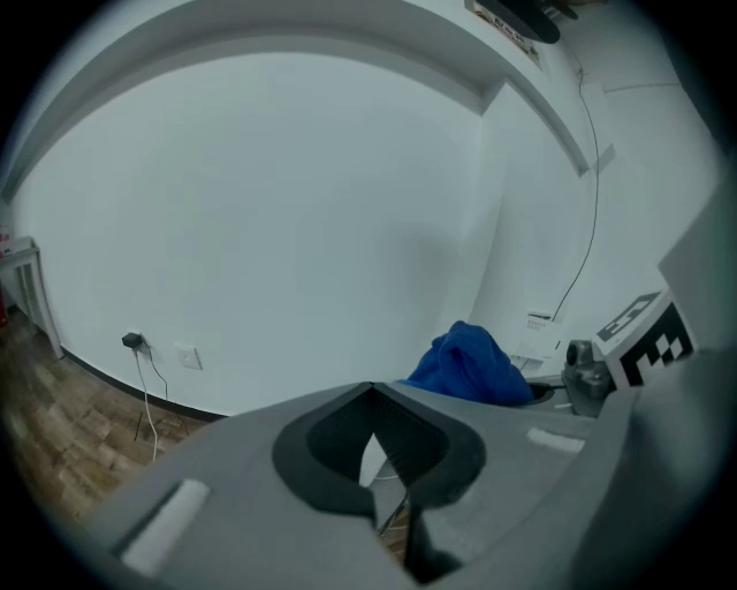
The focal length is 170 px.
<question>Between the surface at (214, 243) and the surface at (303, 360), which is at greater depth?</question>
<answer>The surface at (303, 360).</answer>
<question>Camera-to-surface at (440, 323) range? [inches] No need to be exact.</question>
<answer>Approx. 23 inches.</answer>
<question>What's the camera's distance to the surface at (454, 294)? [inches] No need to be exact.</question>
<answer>Approx. 21 inches.</answer>
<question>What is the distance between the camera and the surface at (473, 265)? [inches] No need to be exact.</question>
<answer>Approx. 18 inches.</answer>
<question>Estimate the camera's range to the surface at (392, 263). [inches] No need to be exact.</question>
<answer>Approx. 19 inches.</answer>
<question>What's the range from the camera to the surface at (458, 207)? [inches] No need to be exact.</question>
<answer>Approx. 18 inches.</answer>
